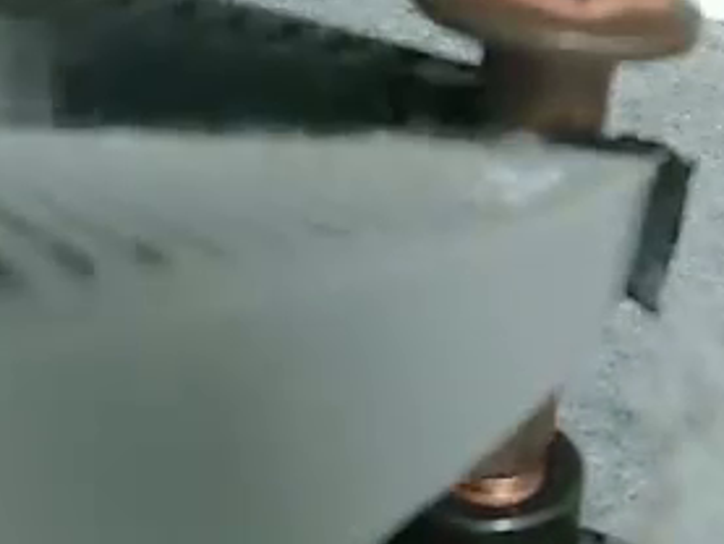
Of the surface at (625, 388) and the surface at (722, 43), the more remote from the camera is the surface at (722, 43).
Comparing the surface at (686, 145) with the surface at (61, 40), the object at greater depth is the surface at (686, 145).
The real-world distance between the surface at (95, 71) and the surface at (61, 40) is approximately 3 millimetres.
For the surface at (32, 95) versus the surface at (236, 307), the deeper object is the surface at (32, 95).
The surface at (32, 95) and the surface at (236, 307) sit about 39 millimetres from each other.
